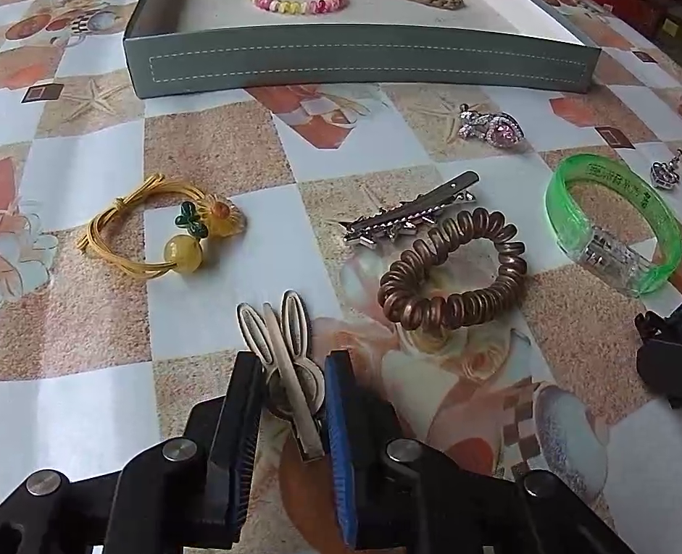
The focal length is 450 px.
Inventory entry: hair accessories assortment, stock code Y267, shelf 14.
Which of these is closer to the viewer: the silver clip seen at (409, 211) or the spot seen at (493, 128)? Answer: the silver clip
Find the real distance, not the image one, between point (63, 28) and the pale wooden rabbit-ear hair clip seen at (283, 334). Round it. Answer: 0.31 m
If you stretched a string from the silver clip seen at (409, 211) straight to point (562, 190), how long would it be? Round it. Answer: 0.07 m
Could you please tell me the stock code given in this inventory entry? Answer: The stock code is Y267.
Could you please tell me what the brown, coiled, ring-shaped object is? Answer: It looks like a spiral hair tie.
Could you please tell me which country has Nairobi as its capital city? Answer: Kenya
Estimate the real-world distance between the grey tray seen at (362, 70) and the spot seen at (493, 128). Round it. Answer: 0.08 m
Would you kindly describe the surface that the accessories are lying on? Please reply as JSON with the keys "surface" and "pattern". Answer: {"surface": "tablecloth", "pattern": "checked squares with starfish and flowers"}
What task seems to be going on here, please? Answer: A gripper appears to be picking up a hair clip, perhaps to put it in the open box.
